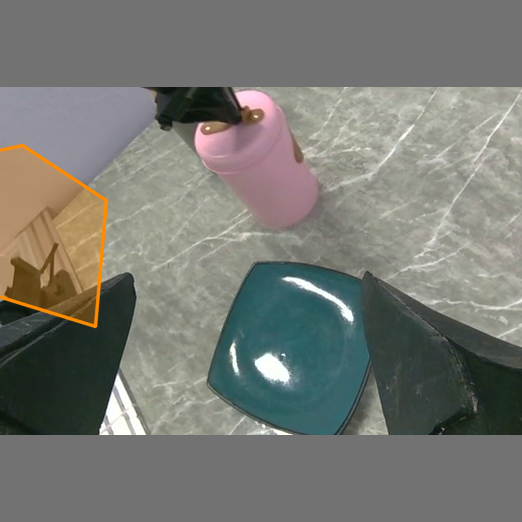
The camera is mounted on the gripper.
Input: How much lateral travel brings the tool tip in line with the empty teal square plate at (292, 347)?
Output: Estimate: 4.3cm to the right.
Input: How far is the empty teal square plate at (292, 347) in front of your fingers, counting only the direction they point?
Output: 11.1cm or so.
